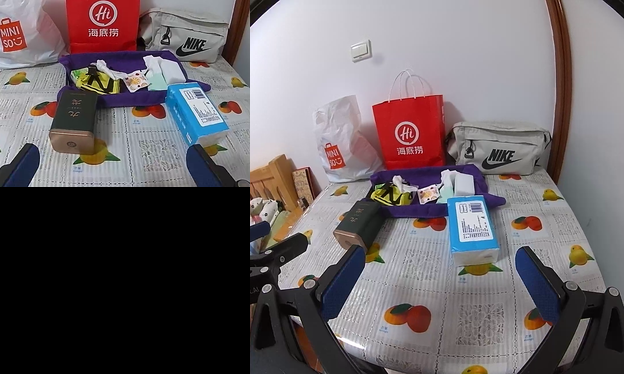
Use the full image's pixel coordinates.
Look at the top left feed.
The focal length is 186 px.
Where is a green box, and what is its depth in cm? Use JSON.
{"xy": [75, 118], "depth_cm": 33.3}
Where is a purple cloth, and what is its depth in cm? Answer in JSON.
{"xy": [134, 95], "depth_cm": 43.3}
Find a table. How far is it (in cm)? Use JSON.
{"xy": [101, 186], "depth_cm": 29.5}
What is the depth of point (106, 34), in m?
0.580
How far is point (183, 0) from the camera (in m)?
0.638
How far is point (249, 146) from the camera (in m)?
0.353
